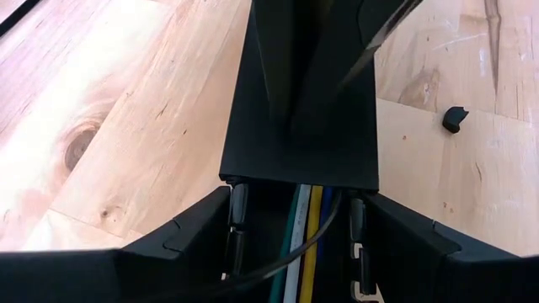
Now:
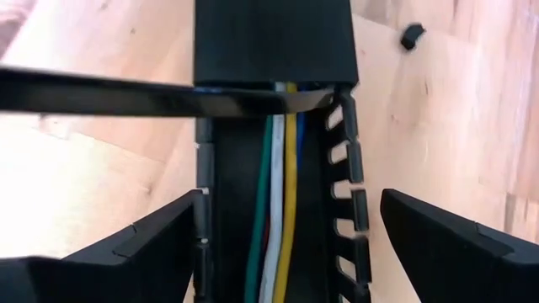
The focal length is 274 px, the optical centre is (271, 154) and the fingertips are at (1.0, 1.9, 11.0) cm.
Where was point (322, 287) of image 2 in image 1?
out of view
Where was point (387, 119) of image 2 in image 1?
[440, 206]
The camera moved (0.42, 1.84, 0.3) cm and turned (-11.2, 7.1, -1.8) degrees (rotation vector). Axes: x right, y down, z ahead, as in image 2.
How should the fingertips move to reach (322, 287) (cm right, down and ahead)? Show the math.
Match in image 1: out of view, so can't triangulate
Estimated depth: about 10.7 cm
Right of the camera = (x - centre x) * depth / focal length = (322 - 271) * 10.7 / 274 = 2.0 cm
Down from the camera = (y - centre y) * depth / focal length = (287 - 154) * 10.7 / 274 = 5.2 cm
Offset = (right, down, depth) - fingertips = (2.0, 5.2, 10.7) - (1.0, 1.9, 11.0) = (1.0, 3.3, -0.3) cm
If I closed now, would that point be between the fingertips? no
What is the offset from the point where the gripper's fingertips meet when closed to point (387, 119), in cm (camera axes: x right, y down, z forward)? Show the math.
Match in image 1: (440, 206)
Lens distortion: small
Corrected for the turn = (440, 206) rotated by (11.2, -7.1, 1.8) degrees = (393, 155)
Parallax in y = 155 - 119 = 36 px
Pixels from centre = 155 - 154 = 1 px
Depth = (focal length * move down - pixels from centre * move ahead) / parallax = (274 * 1.84 - 1 * 0.3) / 36 = (504.16 - 0.3) / 36 = 503.86 / 36 = 14.0 cm
Right of the camera = (x - centre x) * depth / focal length = (387 - 271) * 14.0 / 274 = 5.9 cm
Down from the camera = (y - centre y) * depth / focal length = (119 - 154) * 14.0 / 274 = -1.8 cm
Offset = (right, down, depth) - fingertips = (5.9, -1.8, 14.0) - (1.0, 1.9, 11.0) = (4.9, -3.7, 3.0) cm
If I closed now, would that point be between the fingertips? no
